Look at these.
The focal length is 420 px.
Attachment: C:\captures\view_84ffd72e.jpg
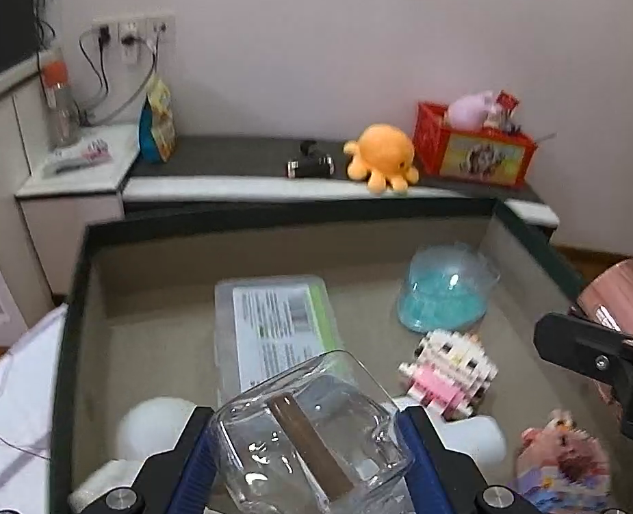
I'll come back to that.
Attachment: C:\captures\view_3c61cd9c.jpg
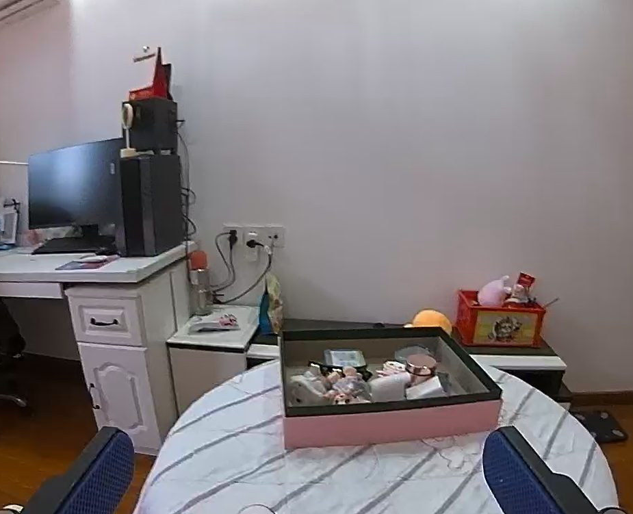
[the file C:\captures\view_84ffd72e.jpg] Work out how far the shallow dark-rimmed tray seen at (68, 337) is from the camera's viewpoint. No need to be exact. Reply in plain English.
The distance between the lens and the shallow dark-rimmed tray seen at (68, 337) is 6 inches.
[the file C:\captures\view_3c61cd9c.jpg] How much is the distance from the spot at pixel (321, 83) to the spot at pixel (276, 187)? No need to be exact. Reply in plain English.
The Euclidean distance from the spot at pixel (321, 83) to the spot at pixel (276, 187) measures 18 inches.
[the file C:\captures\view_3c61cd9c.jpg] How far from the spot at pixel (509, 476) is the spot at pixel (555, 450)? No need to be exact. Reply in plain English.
The distance separating the spot at pixel (555, 450) and the spot at pixel (509, 476) is roughly 18 inches.
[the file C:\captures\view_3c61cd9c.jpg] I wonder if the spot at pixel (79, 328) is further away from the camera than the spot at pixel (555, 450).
yep
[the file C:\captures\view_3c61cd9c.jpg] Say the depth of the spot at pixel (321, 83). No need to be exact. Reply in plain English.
The distance from the camera to the spot at pixel (321, 83) is 63 inches.
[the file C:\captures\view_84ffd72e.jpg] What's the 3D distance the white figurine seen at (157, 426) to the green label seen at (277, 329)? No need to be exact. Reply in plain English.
The Euclidean distance from the white figurine seen at (157, 426) to the green label seen at (277, 329) measures 3 inches.
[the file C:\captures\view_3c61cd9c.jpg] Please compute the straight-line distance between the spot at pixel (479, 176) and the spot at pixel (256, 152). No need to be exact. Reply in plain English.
Going straight from the spot at pixel (479, 176) to the spot at pixel (256, 152) covers 36 inches.
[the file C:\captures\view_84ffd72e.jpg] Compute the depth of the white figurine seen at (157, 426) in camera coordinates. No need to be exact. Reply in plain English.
The white figurine seen at (157, 426) sits 5 inches from the camera.
